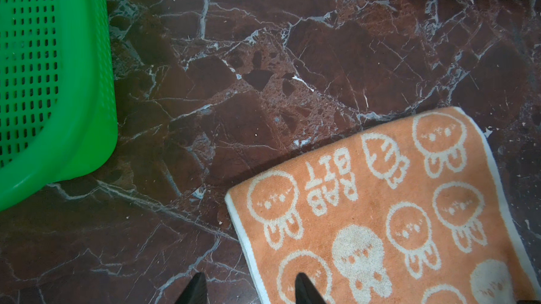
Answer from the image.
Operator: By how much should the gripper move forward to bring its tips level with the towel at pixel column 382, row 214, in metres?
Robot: I'd say 0.098 m.
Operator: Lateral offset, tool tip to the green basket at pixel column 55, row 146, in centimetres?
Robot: 9.1 cm left, roughly.
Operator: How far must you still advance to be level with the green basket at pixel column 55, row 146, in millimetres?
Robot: It's 30 mm.
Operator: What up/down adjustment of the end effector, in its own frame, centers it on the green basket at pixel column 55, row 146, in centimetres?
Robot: Move the gripper 5.4 cm up.
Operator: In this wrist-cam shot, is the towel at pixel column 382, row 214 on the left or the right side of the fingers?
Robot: right
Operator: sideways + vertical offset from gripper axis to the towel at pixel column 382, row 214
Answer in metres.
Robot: Shift 0.131 m right and 0.039 m down.
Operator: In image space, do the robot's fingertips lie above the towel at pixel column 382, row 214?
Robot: No.
